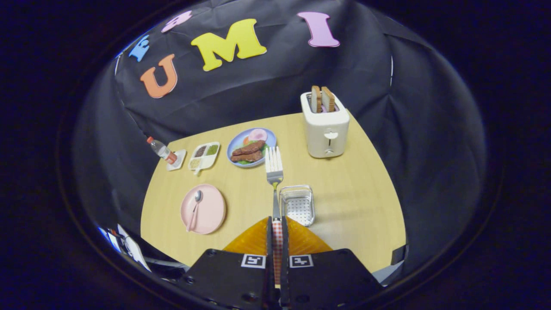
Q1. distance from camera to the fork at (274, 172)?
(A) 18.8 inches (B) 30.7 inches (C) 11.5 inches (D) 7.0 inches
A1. D

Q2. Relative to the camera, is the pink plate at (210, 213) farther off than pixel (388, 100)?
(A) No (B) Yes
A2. A

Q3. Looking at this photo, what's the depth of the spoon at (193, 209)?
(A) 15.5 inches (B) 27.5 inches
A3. A

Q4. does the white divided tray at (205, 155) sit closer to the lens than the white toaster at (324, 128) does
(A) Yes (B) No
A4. B

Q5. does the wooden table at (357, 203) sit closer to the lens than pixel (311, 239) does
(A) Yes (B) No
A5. B

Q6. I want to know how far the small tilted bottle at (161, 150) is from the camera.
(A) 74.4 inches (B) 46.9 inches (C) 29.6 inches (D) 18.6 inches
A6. D

